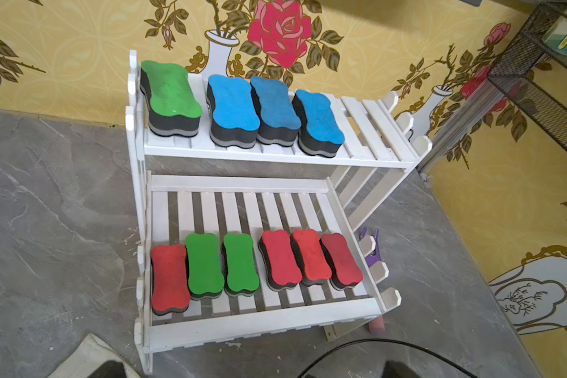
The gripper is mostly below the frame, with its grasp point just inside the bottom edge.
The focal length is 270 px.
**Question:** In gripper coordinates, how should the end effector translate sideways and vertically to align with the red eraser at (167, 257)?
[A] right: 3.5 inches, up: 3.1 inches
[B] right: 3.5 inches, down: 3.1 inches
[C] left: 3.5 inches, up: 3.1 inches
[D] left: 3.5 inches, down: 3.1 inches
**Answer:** [D] left: 3.5 inches, down: 3.1 inches

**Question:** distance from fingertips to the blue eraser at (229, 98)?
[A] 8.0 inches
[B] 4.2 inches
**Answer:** [A] 8.0 inches

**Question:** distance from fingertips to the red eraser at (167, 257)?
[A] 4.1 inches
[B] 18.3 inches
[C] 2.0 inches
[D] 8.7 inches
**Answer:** [D] 8.7 inches

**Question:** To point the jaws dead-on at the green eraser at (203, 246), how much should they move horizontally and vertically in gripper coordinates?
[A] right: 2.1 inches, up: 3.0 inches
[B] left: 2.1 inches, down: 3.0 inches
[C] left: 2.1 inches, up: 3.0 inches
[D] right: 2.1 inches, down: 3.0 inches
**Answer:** [B] left: 2.1 inches, down: 3.0 inches

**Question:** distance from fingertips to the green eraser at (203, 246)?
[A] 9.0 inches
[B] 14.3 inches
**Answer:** [A] 9.0 inches

